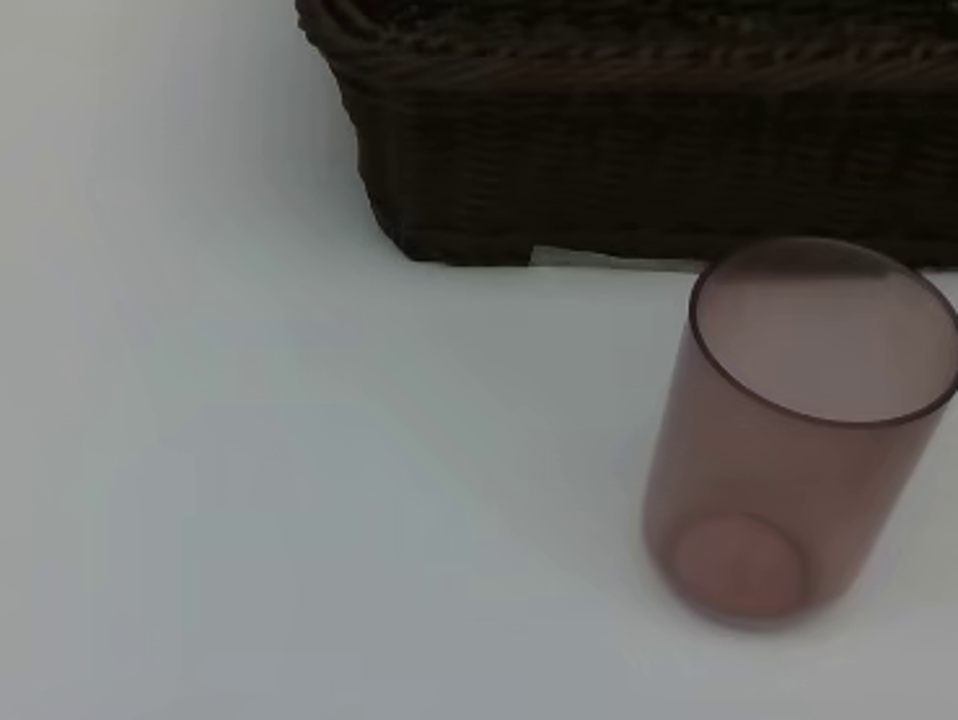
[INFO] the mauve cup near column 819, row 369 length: 10.5 centimeters
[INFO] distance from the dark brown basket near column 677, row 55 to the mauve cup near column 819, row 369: 10.4 centimeters
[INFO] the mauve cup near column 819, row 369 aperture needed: 6.4 centimeters
